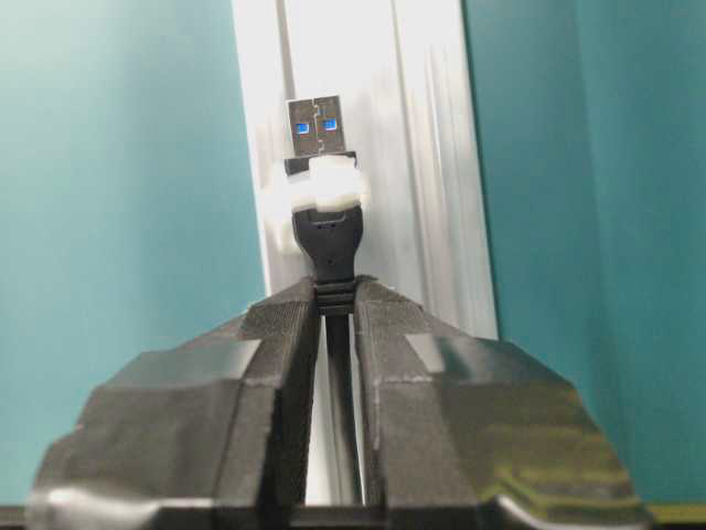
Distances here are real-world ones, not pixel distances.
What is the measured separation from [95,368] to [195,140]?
7.2 centimetres

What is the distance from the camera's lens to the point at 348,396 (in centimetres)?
16.7

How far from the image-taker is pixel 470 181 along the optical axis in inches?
7.52

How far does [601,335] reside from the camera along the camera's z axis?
219 millimetres

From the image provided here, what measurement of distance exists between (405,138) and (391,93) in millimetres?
13

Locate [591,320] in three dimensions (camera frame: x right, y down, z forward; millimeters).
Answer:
(74, 14, 219)

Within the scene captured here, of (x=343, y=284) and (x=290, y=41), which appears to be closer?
(x=343, y=284)

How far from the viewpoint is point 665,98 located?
0.221 m

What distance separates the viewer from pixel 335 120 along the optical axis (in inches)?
6.28

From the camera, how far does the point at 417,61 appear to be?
19.0 cm

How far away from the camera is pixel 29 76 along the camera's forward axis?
20.6cm

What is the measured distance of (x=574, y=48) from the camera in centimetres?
21.8

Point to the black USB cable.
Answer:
[332,244]

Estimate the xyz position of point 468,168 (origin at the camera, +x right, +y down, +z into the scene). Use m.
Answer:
(0.032, -0.029, 0.191)

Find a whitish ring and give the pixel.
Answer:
[321, 191]

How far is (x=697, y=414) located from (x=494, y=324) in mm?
81

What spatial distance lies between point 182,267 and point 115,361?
3.3 cm

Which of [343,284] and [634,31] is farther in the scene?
[634,31]

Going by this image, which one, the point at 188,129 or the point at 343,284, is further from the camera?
the point at 188,129

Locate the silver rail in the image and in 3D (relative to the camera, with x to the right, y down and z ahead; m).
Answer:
(419, 166), at (0.019, -0.029, 0.190)
